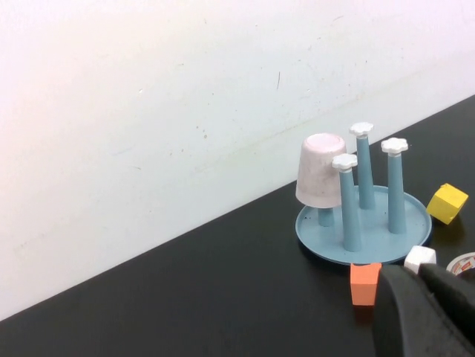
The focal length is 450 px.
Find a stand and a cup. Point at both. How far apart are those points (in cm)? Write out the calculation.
Stand: at (375, 249), depth ≈ 63.9 cm
Cup: at (320, 171), depth ≈ 63.3 cm
Offset in the image plane ≈ 13.5 cm
Depth offset = 63.9 - 63.3 = 0.6 cm
Total distance = sqrt(offset in the image plane^2 + depth offset^2) = sqrt(13.5^2 + 0.6^2) = 13.5 cm
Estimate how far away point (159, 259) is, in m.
0.697
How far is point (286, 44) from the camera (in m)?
0.737
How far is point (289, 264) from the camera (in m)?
0.636
